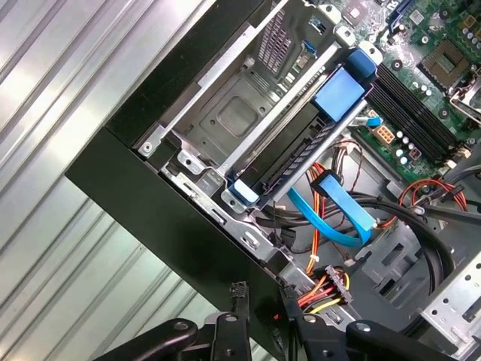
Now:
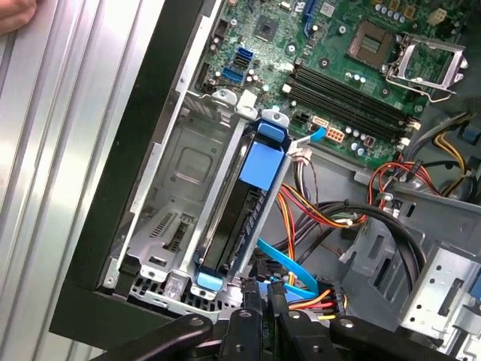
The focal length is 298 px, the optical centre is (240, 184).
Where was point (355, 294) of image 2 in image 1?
[356, 298]
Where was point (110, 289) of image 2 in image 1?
[143, 156]
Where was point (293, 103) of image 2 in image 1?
hidden
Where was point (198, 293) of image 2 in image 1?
[228, 201]
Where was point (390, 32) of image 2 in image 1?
[467, 59]
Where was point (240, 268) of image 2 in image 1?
[276, 195]
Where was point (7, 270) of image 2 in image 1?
[14, 151]
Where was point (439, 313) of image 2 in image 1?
[463, 316]
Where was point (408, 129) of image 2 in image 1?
[457, 154]
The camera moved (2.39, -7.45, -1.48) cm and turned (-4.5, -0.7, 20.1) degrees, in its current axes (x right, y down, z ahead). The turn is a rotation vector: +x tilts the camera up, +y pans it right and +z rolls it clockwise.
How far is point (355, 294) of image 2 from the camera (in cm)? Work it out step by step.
In image 1: (356, 298)
Lens distortion: small
Without the rotation = (356, 298) rotated by (4.5, 0.7, -20.1) degrees = (385, 227)
Shift in y = 227 − 294 = -67 px
Pixels from centre = 227 − 184 = 43 px
Depth = (focal length × move down − pixels from centre × move ahead) / shift = (298 × (-7.45) − 43 × (-1.48)) / (-67) = (-2220.1 − (-63.64)) / (-67) = -2156.46 / (-67) = 32.2 cm
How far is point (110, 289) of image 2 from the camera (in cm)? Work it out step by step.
In image 1: (143, 156)
Lens distortion: small
Without the rotation = (143, 156) rotated by (4.5, 0.7, -20.1) degrees = (139, 167)
Shift in y = 167 − 289 = -122 px
Pixels from centre = 167 − 184 = -17 px
Depth = (focal length × move down − pixels from centre × move ahead) / shift = (298 × (-7.45) − (-17) × (-1.48)) / (-122) = (-2220.1 − 25.16) / (-122) = -2245.26 / (-122) = 18.4 cm
